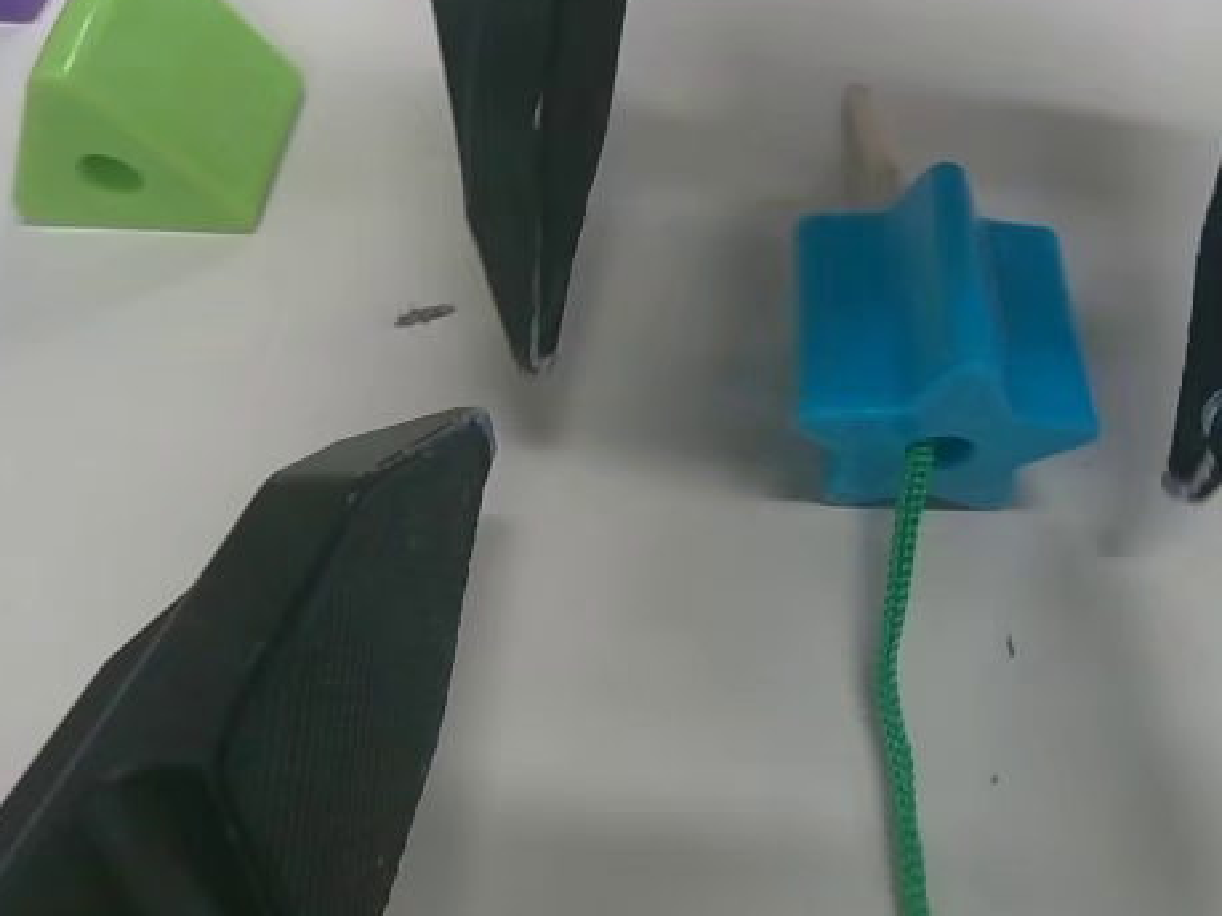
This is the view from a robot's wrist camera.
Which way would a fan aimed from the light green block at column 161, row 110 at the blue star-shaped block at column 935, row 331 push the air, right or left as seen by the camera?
right

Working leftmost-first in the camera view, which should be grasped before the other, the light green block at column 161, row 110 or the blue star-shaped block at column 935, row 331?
the light green block

